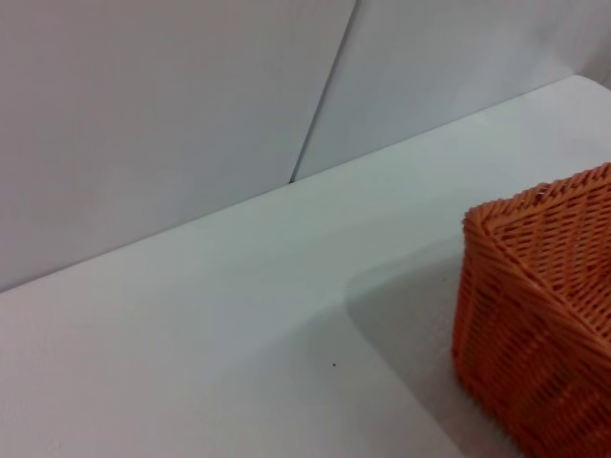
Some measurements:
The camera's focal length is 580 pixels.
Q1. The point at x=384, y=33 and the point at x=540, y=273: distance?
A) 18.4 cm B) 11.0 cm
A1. A) 18.4 cm

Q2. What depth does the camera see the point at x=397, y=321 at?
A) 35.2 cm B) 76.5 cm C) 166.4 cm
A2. A) 35.2 cm

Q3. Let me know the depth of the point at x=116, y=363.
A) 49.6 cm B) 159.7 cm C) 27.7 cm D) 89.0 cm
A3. C) 27.7 cm

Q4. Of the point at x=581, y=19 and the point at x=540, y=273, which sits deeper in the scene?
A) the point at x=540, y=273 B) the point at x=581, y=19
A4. B) the point at x=581, y=19

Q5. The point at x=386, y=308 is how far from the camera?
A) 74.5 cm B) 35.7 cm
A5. B) 35.7 cm

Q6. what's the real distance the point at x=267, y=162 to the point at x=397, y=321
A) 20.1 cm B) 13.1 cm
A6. B) 13.1 cm

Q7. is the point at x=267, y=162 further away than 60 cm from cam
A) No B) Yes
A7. A) No

